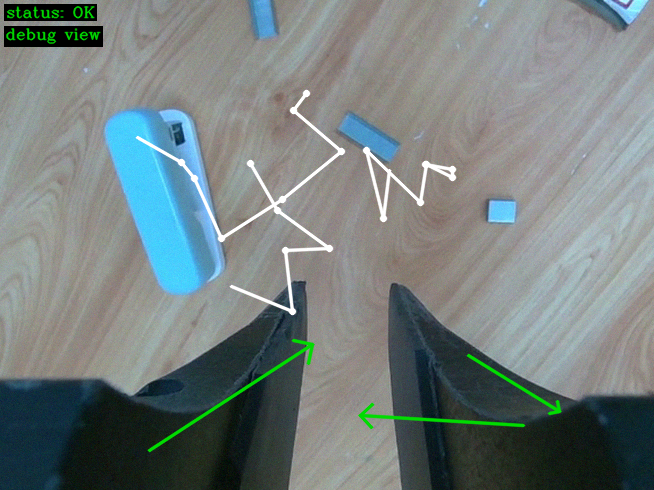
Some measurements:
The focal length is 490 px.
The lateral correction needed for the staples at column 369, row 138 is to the right.
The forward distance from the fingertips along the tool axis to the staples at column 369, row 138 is 13.8 cm.
